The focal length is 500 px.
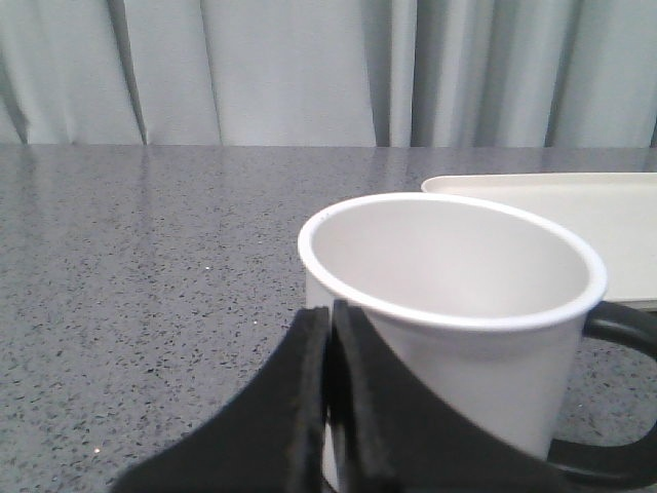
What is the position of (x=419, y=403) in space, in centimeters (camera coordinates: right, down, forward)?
(1.3, 2.7, 7.5)

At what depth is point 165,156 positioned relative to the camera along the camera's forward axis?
55.1 cm

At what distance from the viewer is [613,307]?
0.146m

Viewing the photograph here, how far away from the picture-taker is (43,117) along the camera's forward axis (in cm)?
57.7

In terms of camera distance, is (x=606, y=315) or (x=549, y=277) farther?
(x=549, y=277)

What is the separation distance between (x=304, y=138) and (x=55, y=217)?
295mm

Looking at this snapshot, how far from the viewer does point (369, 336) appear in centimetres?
10.1

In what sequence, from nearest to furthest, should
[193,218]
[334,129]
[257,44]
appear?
[193,218] < [257,44] < [334,129]

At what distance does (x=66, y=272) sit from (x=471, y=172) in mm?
387

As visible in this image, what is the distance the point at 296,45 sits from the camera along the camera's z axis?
56.1 cm

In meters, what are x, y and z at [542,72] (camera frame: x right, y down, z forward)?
(0.250, -0.178, 0.596)

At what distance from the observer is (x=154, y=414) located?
0.679ft

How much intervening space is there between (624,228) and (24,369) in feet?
1.327

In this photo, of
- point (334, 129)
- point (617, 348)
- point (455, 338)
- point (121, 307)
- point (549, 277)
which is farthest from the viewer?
point (334, 129)

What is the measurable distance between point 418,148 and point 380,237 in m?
0.428

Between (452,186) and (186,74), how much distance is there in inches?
12.57

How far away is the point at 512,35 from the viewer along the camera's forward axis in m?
0.593

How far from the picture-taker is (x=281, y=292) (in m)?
0.297

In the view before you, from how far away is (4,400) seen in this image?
0.698 ft

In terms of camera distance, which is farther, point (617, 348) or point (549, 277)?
point (617, 348)

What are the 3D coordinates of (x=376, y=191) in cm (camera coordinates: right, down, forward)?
(4.3, -3.0, 46.4)

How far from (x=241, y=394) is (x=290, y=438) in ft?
0.053
